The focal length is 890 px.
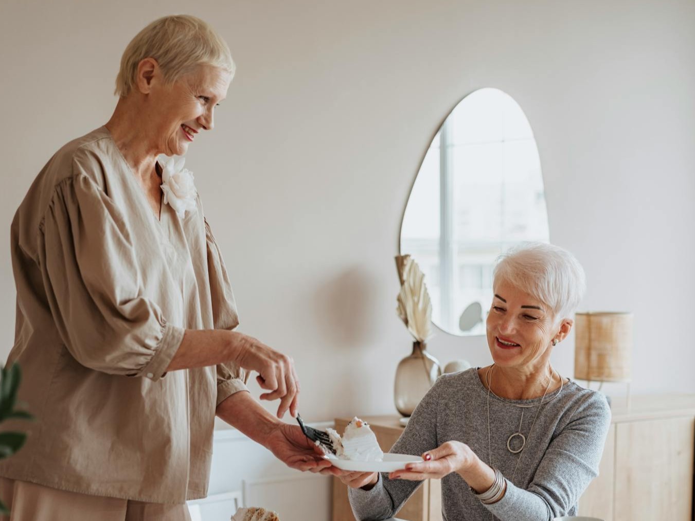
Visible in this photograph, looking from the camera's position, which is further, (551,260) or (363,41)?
(363,41)

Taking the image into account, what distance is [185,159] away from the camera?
8.86 feet

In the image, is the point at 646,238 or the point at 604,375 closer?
the point at 604,375

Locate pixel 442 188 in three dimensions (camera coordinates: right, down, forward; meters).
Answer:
(0.36, -0.27, 3.30)

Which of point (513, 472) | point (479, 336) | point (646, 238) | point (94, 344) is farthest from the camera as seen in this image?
point (646, 238)

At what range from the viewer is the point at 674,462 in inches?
131

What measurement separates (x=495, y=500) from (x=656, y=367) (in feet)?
8.22

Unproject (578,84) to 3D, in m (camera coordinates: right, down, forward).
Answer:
(0.97, -0.74, 3.70)

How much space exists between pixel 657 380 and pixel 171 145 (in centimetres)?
304

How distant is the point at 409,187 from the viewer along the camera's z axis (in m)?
3.20

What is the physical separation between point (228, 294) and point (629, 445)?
1982mm

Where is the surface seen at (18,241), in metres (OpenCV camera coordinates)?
(-0.54, -0.03, 1.46)

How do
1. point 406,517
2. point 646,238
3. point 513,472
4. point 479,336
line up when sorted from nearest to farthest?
point 513,472 → point 406,517 → point 479,336 → point 646,238

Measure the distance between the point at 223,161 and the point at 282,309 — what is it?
517mm

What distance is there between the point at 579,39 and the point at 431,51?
818 mm

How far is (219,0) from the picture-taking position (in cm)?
278

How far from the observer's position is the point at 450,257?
3.32m

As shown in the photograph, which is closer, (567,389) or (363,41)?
(567,389)

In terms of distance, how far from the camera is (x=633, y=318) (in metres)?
3.60

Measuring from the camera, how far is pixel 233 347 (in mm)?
1434

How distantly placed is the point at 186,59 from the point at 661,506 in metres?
2.60

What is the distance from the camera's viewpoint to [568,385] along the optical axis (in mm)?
2066

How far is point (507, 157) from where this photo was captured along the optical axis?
3.49m
